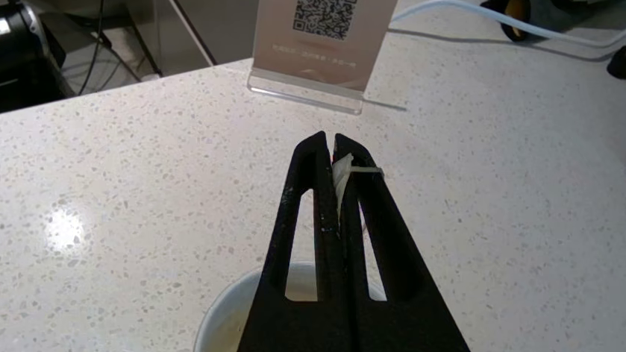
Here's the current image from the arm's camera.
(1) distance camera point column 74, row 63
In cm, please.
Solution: 115.7 cm
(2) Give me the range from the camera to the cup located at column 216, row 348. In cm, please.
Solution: 18.8 cm
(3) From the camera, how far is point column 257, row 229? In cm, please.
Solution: 32.7 cm
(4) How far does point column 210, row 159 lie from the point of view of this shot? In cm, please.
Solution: 35.3 cm
